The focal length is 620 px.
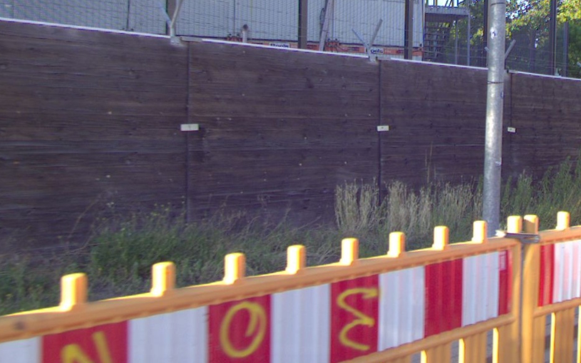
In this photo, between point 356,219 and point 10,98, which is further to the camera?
point 356,219

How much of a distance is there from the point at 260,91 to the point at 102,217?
77.1 inches

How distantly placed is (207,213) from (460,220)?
3313mm

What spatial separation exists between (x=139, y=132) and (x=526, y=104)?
19.1 feet

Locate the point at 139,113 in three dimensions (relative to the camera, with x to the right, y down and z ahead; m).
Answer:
(-1.38, -0.62, 6.02)

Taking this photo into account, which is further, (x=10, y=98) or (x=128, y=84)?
(x=128, y=84)

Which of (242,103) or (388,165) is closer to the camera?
(242,103)

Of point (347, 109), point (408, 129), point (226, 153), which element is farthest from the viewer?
point (408, 129)

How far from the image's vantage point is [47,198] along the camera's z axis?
5668 millimetres

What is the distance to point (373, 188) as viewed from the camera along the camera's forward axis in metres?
7.40

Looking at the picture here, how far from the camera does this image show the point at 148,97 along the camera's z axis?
6053 millimetres

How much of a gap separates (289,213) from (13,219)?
265 centimetres

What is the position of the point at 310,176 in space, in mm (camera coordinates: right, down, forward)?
(235, -62, 7035)

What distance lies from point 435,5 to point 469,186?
12.0 m

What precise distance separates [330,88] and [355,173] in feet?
3.37

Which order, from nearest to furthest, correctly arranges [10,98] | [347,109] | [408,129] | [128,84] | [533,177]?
[10,98] < [128,84] < [347,109] < [408,129] < [533,177]

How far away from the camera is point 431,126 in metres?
7.97

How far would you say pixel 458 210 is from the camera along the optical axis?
8.03 meters

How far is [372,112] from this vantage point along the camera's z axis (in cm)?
750

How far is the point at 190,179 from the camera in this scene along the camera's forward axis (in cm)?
630

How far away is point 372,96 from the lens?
7449 millimetres

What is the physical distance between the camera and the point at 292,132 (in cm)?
692

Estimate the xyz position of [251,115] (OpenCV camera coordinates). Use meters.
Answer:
(-0.39, -0.67, 6.63)
